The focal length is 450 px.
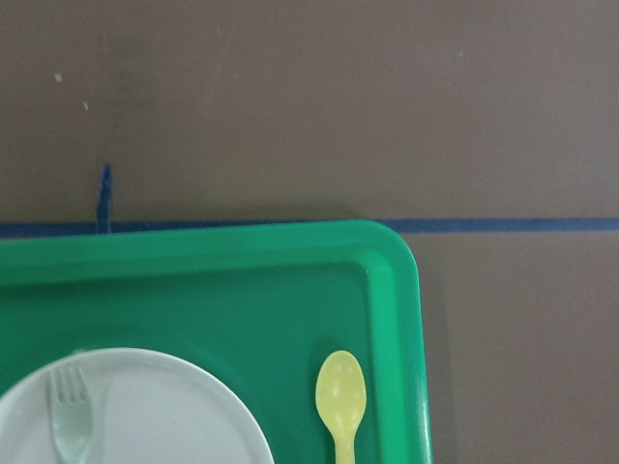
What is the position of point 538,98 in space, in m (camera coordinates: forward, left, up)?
(0.330, -0.168, 0.101)

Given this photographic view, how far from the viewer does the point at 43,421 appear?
26.9 cm

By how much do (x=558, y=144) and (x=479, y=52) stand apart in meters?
0.089

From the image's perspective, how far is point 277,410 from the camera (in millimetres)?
292

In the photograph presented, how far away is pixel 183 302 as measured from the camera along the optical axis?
0.287 m

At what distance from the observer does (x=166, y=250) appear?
0.257 m

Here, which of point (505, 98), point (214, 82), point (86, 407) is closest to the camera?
point (86, 407)

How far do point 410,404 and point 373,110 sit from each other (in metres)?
0.194

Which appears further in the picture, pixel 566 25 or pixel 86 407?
pixel 566 25

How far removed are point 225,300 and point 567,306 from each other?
0.244 m

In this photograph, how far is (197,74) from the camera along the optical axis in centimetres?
29.6

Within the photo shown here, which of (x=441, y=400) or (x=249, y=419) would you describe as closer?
(x=249, y=419)

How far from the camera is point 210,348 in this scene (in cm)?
28.8

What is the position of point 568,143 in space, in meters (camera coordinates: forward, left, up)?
(0.332, -0.191, 0.067)

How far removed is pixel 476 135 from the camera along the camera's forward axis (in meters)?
0.321

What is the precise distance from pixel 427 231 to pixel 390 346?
0.084m

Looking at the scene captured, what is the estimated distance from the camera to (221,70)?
29.8 cm

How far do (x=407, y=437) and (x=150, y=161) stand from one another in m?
0.237

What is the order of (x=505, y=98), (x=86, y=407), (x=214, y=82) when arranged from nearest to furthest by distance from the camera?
(x=86, y=407)
(x=214, y=82)
(x=505, y=98)

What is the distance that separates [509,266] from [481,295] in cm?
3.0

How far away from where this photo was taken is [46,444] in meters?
0.268

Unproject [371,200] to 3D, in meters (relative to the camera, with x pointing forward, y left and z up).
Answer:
(0.308, -0.042, 0.023)

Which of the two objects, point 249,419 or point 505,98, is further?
point 505,98
